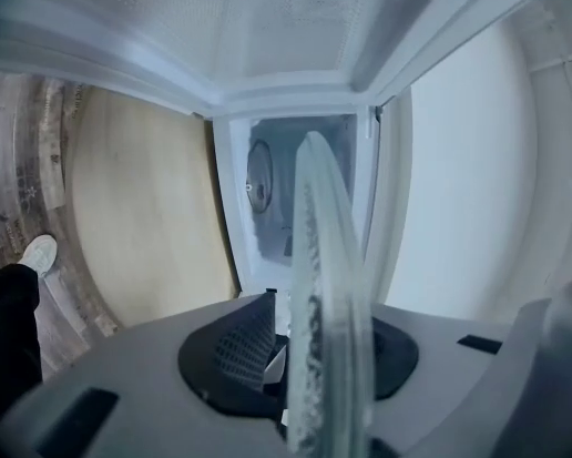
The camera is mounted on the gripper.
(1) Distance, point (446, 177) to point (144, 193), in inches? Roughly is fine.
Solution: 50 inches
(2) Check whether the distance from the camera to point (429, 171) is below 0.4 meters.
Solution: no
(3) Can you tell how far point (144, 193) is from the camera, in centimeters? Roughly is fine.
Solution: 14 centimeters
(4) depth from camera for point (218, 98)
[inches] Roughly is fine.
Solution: 6 inches
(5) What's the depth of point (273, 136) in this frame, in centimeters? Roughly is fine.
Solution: 41 centimeters
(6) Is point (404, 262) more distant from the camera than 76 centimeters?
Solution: yes
